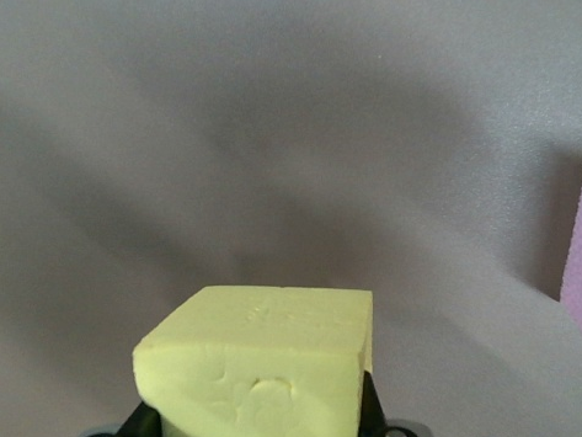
- camera to the surface at (386, 174) distance pls
[inches]
- Roughly 8.0 inches.
- how far away is the surface at (527, 133) from the camera in this shot
[inches]
- Roughly 7.3 inches.
- Which of the surface at (510, 14) and the surface at (187, 16) is at the front, depth-wise?
- The surface at (510, 14).
- Could you tell me how far apart the surface at (187, 16) and the surface at (506, 152) really are? [inches]
- Roughly 5.9 inches.
- Is it the surface at (111, 281) or the surface at (457, 94) that's farther from the camera?
- The surface at (111, 281).
- Say the depth of the surface at (506, 152). [inches]
- Roughly 7.5 inches.
